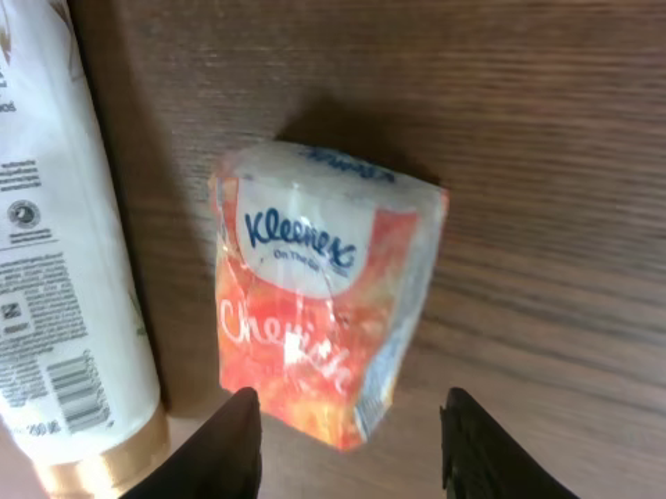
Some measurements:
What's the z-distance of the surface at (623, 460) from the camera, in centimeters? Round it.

The surface at (623, 460) sits about 12 cm away.

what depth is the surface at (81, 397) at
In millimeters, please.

The surface at (81, 397) sits about 153 mm away.

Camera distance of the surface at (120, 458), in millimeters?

Maybe 165 mm.

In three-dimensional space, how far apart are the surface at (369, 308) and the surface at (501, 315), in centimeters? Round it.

Straight line: 4 cm.

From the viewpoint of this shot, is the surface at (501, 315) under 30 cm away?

yes

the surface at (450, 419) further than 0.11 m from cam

no

